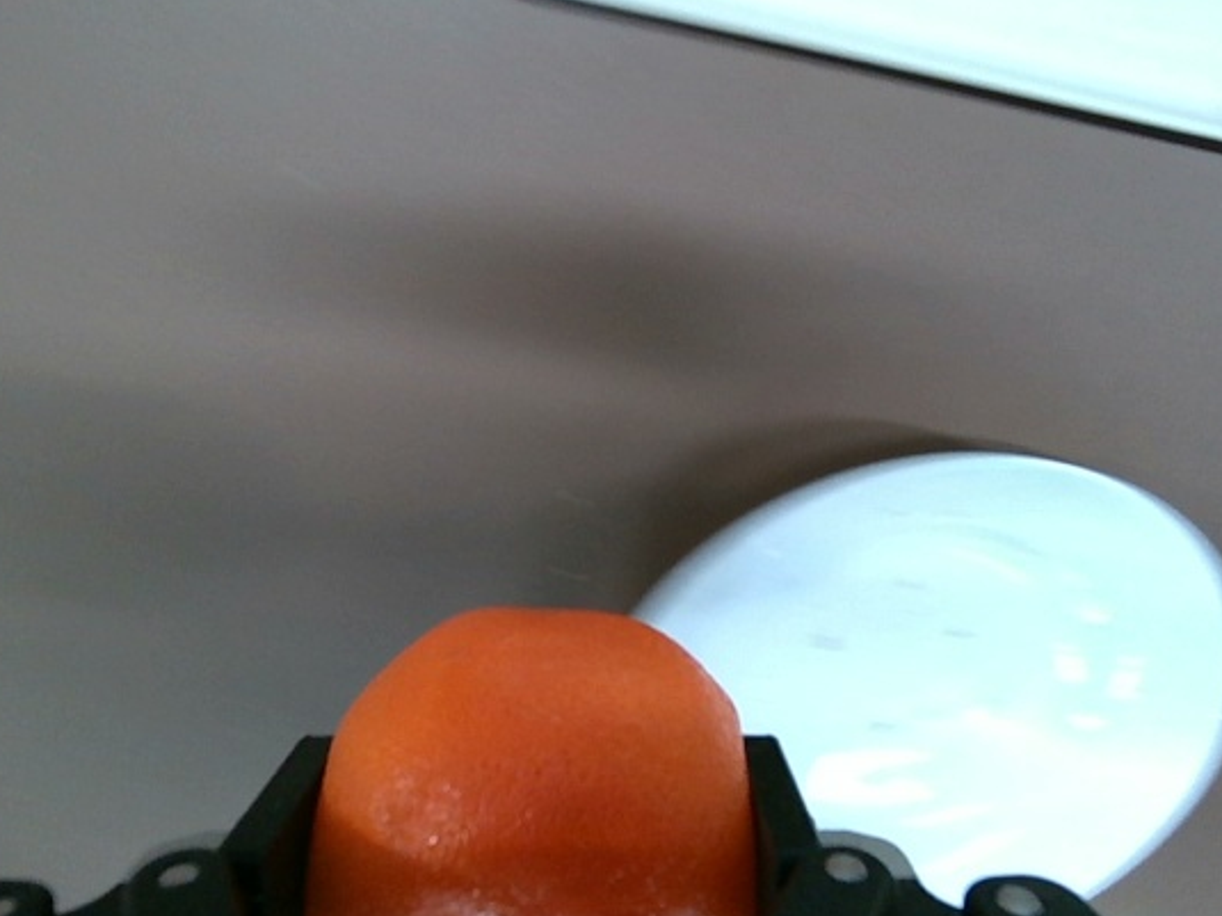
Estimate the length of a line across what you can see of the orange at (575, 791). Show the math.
Physical size ≈ 6.1 cm
Edge pixels: (323, 791), (748, 791)
Size in the image = 748 - 323 = 425 px
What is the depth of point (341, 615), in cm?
30.1
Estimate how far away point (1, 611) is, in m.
0.290
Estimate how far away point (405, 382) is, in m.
0.271
